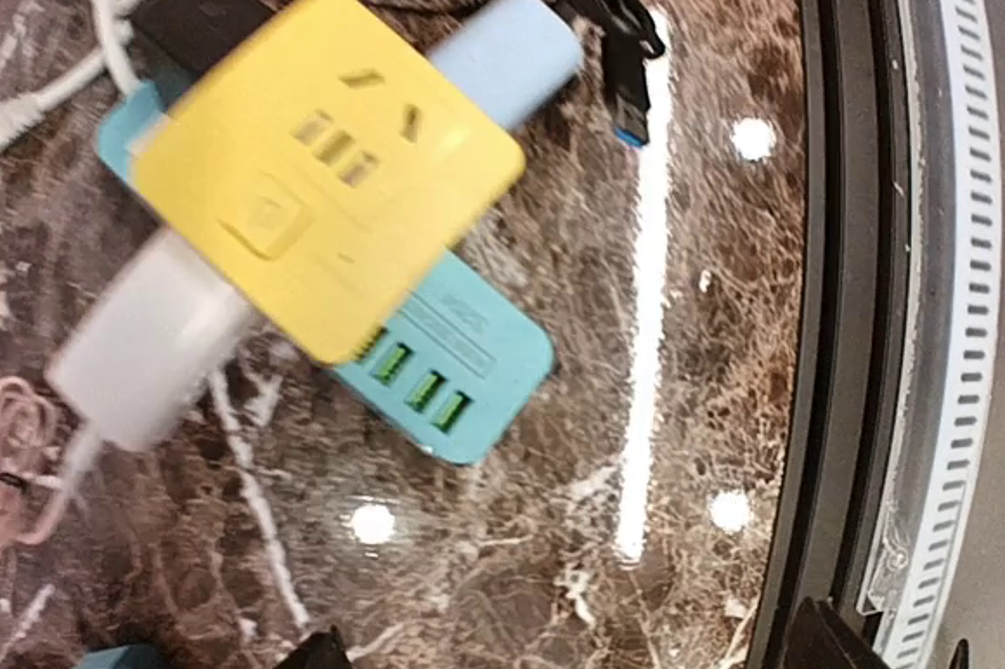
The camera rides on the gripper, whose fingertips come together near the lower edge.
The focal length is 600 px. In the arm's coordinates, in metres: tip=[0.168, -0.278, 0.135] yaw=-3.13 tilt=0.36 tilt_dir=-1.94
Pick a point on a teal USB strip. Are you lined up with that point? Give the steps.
Teal USB strip: pixel (449, 363)
Where the gripper would land: (493, 471)
Offset right in the picture ~ -0.013 m
Offset up in the picture ~ 0.044 m
Picture right, in the arm's axes = (cos(yaw), sin(yaw)) = (cos(-3.13), sin(-3.13)) = (-1.000, -0.012)
Picture up, in the arm's axes = (-sin(yaw), cos(yaw)) = (0.012, -1.000)
Move = offset right * picture right + offset up * picture up = -0.013 * (-1.000, -0.012) + 0.044 * (0.012, -1.000) = (0.014, -0.044) m
Target = tip + move = (0.168, -0.278) + (0.014, -0.044) = (0.182, -0.322) m
Length of the move = sqrt(0.014**2 + (-0.044)**2) = 0.046 m
Lined up (within 0.02 m)? 0.046 >= 0.02, so no
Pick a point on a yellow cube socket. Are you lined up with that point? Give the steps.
Yellow cube socket: pixel (324, 163)
Where the gripper would land: (493, 471)
Offset right in the picture ~ -0.036 m
Offset up in the picture ~ 0.088 m
Picture right, in the arm's axes = (cos(yaw), sin(yaw)) = (cos(-3.13), sin(-3.13)) = (-1.000, -0.012)
Picture up, in the arm's axes = (-sin(yaw), cos(yaw)) = (0.012, -1.000)
Move = offset right * picture right + offset up * picture up = -0.036 * (-1.000, -0.012) + 0.088 * (0.012, -1.000) = (0.037, -0.088) m
Target = tip + move = (0.168, -0.278) + (0.037, -0.088) = (0.205, -0.366) m
Length of the move = sqrt(0.037**2 + (-0.088)**2) = 0.095 m
Lined up (within 0.02 m)? 0.095 >= 0.02, so no
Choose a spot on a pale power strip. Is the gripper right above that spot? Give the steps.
Pale power strip: pixel (508, 59)
Where the gripper would land: (493, 471)
Offset right in the picture ~ 0.001 m
Offset up in the picture ~ 0.119 m
Picture right, in the arm's axes = (cos(yaw), sin(yaw)) = (cos(-3.13), sin(-3.13)) = (-1.000, -0.012)
Picture up, in the arm's axes = (-sin(yaw), cos(yaw)) = (0.012, -1.000)
Move = offset right * picture right + offset up * picture up = 0.001 * (-1.000, -0.012) + 0.119 * (0.012, -1.000) = (0.000, -0.119) m
Target = tip + move = (0.168, -0.278) + (0.000, -0.119) = (0.168, -0.397) m
Length of the move = sqrt(0.000**2 + (-0.119)**2) = 0.119 m
Lined up (within 0.02 m)? 0.119 >= 0.02, so no
